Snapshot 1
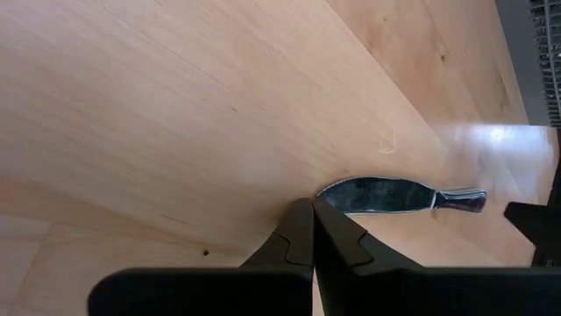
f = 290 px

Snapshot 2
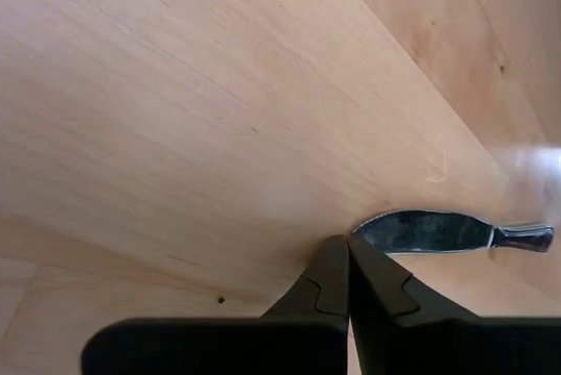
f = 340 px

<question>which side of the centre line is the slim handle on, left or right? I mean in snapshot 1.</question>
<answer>right</answer>
